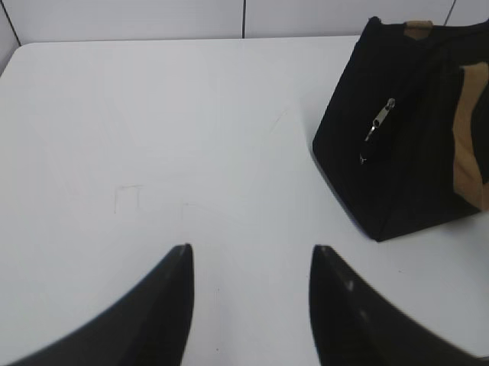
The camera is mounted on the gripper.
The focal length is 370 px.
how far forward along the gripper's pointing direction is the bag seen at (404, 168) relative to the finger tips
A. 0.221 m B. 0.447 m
A
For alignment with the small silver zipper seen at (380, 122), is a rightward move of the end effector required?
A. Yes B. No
A
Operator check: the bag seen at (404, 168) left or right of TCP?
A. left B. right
B
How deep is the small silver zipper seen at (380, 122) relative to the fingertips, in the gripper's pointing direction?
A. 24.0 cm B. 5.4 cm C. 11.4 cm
A
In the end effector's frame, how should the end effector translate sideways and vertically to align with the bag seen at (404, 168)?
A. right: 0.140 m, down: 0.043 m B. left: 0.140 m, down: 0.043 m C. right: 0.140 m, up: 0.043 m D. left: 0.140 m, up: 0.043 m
A
